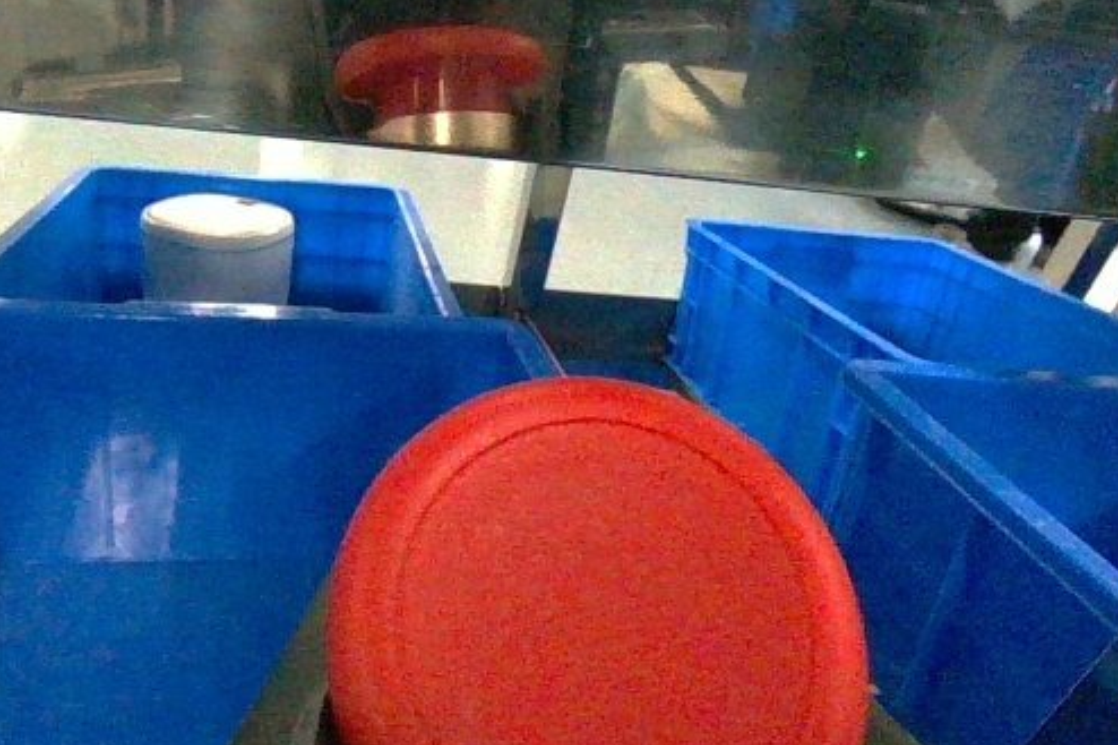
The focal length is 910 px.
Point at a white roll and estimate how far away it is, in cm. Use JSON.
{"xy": [216, 247], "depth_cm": 82.8}
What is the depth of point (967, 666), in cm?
48.3
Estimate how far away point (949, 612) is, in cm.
49.7
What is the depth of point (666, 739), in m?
0.061
